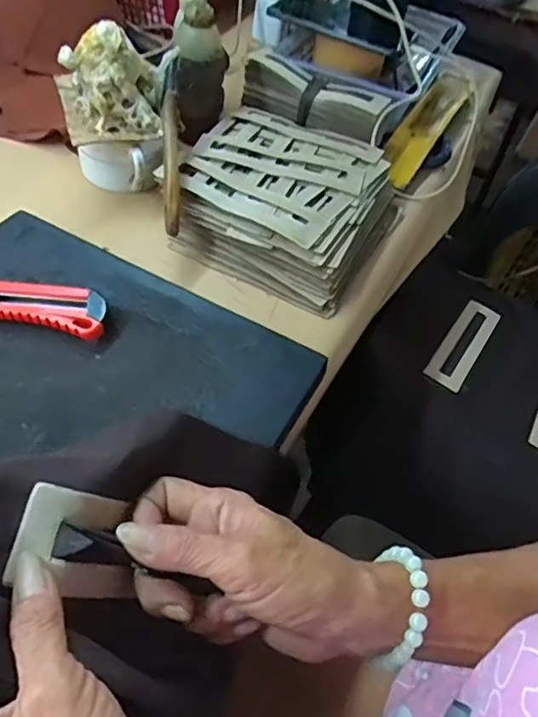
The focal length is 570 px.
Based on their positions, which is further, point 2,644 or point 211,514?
point 211,514

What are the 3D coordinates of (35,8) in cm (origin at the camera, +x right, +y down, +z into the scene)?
(-26.3, -39.5, 64.3)

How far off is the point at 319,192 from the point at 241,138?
10.8 cm

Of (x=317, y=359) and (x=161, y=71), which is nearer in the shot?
(x=317, y=359)

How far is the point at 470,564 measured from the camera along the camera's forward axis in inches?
10.79

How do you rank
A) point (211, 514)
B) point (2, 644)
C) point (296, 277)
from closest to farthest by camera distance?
point (2, 644), point (211, 514), point (296, 277)

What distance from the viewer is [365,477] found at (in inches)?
27.88

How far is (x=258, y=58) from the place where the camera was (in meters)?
0.605

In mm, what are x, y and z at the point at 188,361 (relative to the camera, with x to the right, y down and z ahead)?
(-58, 2, 410)

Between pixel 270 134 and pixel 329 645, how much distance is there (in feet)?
1.549

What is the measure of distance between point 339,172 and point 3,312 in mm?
314

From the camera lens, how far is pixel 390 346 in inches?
24.75

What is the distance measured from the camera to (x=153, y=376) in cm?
39.8

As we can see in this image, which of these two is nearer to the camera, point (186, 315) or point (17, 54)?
point (186, 315)

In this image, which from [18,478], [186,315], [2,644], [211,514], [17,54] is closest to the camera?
[2,644]

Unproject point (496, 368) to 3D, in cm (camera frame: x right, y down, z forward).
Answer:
(26.3, 1.1, 65.9)

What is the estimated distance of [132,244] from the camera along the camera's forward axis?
518mm

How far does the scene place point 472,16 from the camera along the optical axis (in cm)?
167.9

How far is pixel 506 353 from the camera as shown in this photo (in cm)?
67.7

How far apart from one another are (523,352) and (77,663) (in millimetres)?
622

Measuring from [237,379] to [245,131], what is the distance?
28.9 centimetres

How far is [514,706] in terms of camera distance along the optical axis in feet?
0.698
